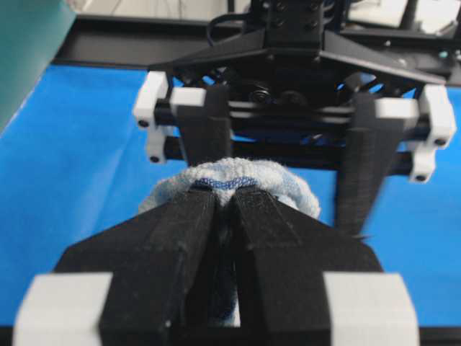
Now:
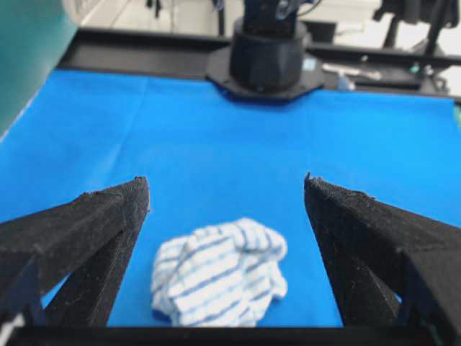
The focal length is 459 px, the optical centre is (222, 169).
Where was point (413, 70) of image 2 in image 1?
[442, 55]
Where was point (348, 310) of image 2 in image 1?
on the gripper
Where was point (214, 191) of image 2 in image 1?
hidden
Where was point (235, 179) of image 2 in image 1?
hidden
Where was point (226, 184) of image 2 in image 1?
hidden
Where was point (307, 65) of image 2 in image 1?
hidden
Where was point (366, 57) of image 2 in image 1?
[389, 41]
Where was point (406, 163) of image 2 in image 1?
[439, 166]
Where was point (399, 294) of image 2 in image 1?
on the gripper
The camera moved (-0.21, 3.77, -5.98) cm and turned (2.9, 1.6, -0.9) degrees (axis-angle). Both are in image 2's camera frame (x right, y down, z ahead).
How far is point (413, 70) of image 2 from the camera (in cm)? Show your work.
In image 1: (442, 55)
Lens distortion: small
Without the rotation = (442, 55) rotated by (-2.9, -1.6, 0.9) degrees = (426, 84)
Shift in y = 84 - 70 = 14 px
Pixels from centre = 84 - 169 = -85 px
Depth = (focal length · move down - pixels from centre · move ahead) / shift = (459 · 3.77 - (-85) · (-5.98)) / 14 = (1730.43 - 508.3) / 14 = 1222.13 / 14 = 87.3 cm
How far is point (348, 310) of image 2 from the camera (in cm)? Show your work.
In image 1: it moves with the camera, so can't triangulate
Depth ≈ 12.5 cm
